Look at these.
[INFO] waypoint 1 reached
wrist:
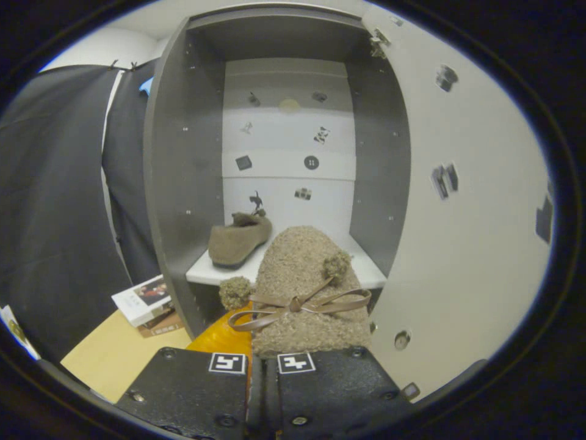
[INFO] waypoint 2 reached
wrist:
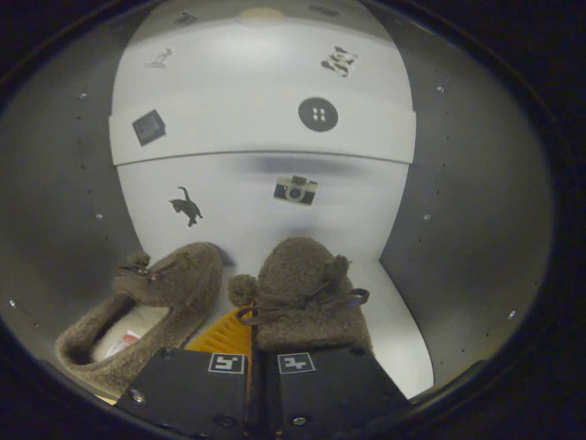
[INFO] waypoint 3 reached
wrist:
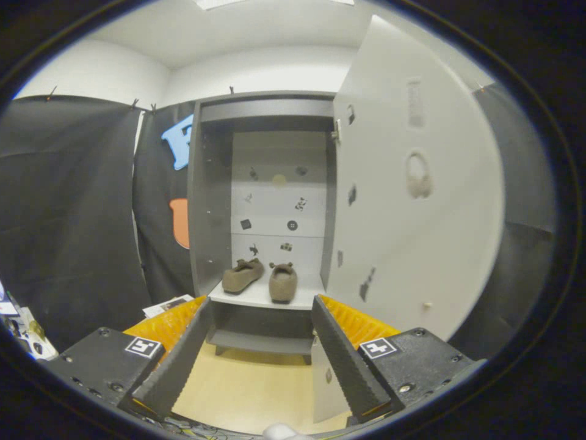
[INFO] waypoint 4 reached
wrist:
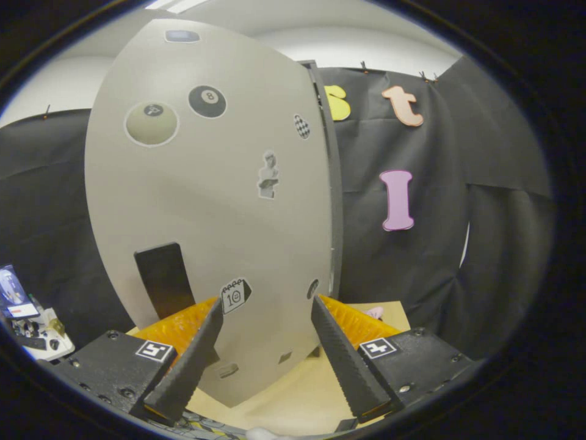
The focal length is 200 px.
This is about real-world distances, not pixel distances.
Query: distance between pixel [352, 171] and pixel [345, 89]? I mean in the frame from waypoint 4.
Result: 53.1 cm
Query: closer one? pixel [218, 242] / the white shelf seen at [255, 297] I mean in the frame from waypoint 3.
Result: the white shelf seen at [255, 297]
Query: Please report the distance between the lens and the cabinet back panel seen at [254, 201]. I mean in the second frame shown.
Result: 21.5 cm
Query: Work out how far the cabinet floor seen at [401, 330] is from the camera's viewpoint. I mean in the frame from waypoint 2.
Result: 16.1 cm
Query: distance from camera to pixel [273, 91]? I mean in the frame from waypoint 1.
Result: 44.4 cm
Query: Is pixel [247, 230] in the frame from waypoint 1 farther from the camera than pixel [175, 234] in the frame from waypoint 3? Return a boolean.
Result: false
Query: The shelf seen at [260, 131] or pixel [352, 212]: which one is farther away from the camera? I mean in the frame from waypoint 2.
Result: pixel [352, 212]
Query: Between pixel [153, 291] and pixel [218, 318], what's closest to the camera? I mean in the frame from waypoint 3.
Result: pixel [218, 318]
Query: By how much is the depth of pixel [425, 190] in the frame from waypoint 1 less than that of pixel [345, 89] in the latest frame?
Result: 61.0 cm
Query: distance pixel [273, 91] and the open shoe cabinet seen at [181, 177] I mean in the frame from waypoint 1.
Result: 39.2 cm
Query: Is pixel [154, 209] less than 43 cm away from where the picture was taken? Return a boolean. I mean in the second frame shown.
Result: true
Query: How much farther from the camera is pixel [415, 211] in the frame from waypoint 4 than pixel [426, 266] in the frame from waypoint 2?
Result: 66.1 cm
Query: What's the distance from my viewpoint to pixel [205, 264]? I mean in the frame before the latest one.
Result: 51.5 cm
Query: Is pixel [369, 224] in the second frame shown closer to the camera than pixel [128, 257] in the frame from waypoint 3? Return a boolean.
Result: true
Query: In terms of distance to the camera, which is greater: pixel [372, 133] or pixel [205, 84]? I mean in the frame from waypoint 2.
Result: pixel [372, 133]
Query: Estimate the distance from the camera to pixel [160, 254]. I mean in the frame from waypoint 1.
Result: 23.4 cm
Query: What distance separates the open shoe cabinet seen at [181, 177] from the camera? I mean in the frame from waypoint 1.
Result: 28.4 cm
